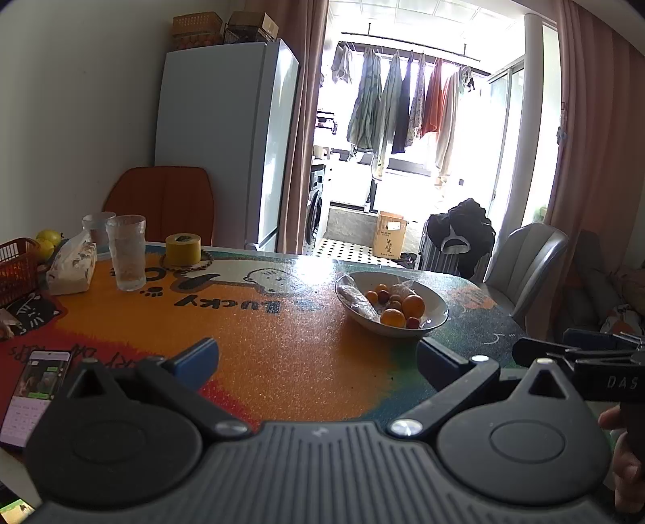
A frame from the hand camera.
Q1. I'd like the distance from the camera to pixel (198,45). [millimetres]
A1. That's 928 millimeters.

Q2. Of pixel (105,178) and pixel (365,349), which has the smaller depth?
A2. The nearer one is pixel (365,349).

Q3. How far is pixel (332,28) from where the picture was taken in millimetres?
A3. I'd say 2023 millimeters.

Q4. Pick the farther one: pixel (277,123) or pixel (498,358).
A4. Pixel (277,123) sits farther back.

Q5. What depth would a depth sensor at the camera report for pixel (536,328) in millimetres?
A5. About 1397 millimeters.

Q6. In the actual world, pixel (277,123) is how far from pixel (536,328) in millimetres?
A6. Close to 1760 millimeters.

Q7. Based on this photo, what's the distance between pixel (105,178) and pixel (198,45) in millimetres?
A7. Looks like 673 millimeters.

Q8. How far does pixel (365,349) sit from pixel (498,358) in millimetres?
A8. The distance is about 236 millimeters.

